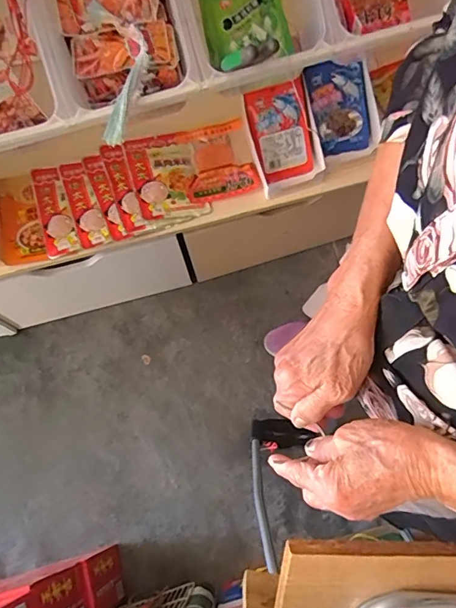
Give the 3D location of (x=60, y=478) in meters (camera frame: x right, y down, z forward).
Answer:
(-0.430, 0.449, 1.156)

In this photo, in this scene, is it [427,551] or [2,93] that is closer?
[427,551]

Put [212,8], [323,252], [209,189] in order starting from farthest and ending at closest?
[323,252] > [209,189] > [212,8]

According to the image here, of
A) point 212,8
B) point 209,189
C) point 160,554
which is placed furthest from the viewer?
point 160,554

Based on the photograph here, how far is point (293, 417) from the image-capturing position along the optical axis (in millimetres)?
367

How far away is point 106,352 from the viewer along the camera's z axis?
1.231m

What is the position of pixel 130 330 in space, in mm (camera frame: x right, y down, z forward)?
(-261, 73, 1249)

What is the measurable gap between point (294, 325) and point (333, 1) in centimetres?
71.6

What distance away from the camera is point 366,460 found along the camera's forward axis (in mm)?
298

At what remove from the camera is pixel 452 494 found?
280 millimetres

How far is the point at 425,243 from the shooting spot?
0.250 metres

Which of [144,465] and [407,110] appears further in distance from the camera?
[144,465]

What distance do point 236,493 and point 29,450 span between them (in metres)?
0.551

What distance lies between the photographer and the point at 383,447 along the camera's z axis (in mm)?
295

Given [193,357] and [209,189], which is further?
[193,357]

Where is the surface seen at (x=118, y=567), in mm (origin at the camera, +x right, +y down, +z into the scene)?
(-259, 626, 1046)

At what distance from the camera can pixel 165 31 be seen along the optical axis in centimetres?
74.5

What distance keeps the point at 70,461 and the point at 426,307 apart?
44.20 inches

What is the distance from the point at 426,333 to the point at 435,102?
0.469ft

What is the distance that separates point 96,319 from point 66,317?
0.079 m

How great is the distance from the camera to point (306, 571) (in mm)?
341

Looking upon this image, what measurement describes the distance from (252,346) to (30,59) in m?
0.764

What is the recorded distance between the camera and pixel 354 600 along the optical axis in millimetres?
351
